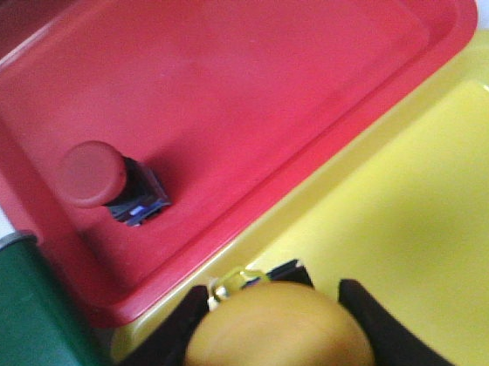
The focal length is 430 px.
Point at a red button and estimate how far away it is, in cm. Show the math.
Position in the image: (92, 170)
Opposite edges: (58, 174), (126, 174)
Size in pixels = 126 - 58 = 68 px
True size ≈ 3.9 cm
Depth = focal length · true size / size in pixels = 430 · 3.9 / 68 = 24.7 cm
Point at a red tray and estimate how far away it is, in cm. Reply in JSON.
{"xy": [233, 96], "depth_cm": 31.6}
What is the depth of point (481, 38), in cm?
27.3
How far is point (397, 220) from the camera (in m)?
0.281
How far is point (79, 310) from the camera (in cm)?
24.9
